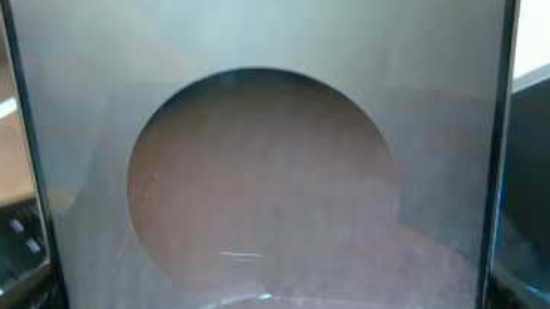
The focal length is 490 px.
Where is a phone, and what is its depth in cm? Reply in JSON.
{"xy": [260, 8], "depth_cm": 7.9}
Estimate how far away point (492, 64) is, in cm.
8.1
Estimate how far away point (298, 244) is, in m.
0.092
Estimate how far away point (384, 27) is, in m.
0.079
